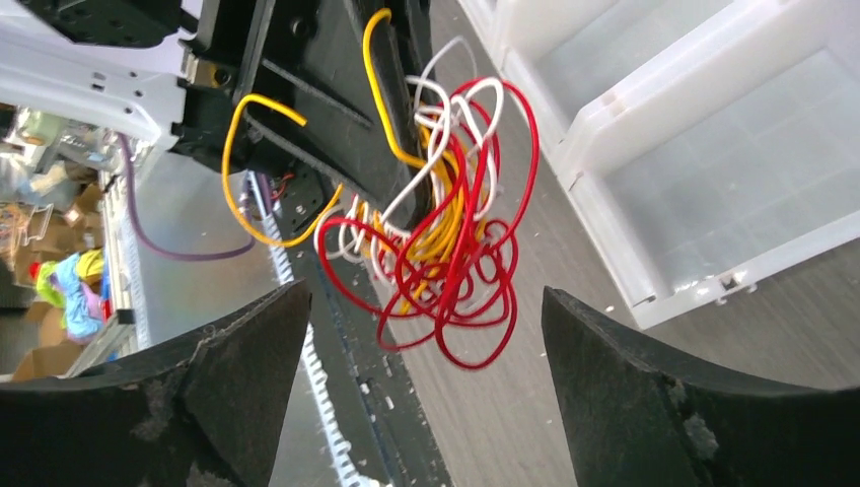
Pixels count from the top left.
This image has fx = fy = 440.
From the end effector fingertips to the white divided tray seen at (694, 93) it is 0.22 m.
